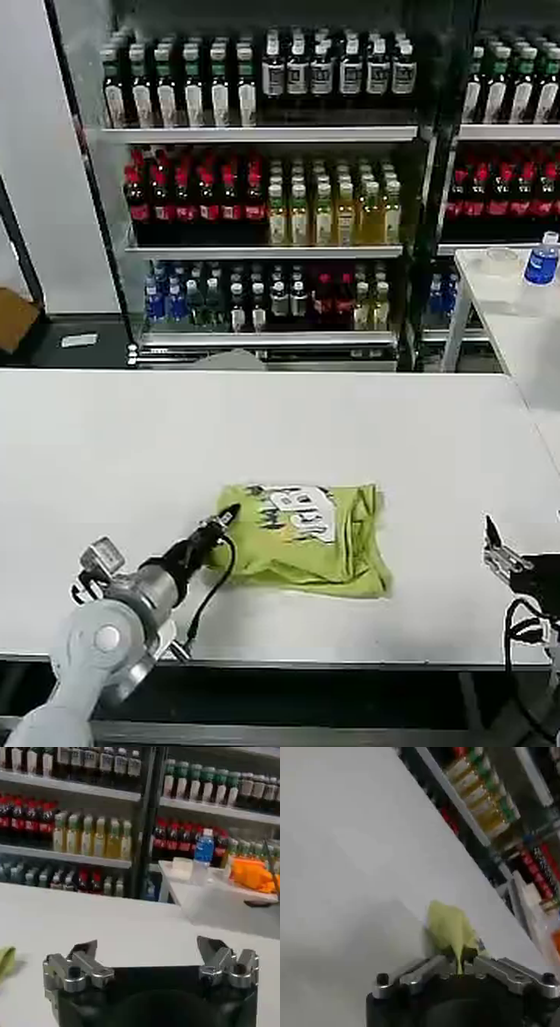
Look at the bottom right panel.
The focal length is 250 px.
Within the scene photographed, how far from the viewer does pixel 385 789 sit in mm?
373

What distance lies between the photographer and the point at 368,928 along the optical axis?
0.209m

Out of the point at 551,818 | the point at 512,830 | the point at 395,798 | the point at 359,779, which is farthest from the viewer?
the point at 512,830

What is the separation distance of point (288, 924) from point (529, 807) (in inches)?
55.51

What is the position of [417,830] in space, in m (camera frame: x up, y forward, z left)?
(0.089, 0.396, 0.003)

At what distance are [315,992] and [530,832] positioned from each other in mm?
1212

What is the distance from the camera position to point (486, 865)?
1.280 metres

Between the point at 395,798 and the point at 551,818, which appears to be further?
the point at 551,818

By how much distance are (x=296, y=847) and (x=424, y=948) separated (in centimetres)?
14.8

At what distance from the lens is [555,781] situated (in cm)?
117.2

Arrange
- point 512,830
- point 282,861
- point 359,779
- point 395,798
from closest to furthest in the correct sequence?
point 282,861
point 359,779
point 395,798
point 512,830

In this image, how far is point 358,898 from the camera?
0.217m

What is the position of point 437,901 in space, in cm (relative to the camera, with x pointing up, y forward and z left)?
(-1.9, 32.8, -2.3)

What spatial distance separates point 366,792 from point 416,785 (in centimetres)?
21.1

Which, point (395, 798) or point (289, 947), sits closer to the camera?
point (289, 947)

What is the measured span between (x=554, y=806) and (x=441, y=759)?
58.8 cm

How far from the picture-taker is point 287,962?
0.146 m

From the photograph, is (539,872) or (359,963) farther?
(539,872)

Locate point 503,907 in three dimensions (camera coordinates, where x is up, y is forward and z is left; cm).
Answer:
(-5.1, 61.9, -21.3)

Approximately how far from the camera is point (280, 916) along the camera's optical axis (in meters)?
0.156

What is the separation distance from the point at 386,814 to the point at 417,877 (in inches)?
3.64

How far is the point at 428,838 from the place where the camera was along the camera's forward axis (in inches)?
16.48

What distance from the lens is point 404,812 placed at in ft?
1.269
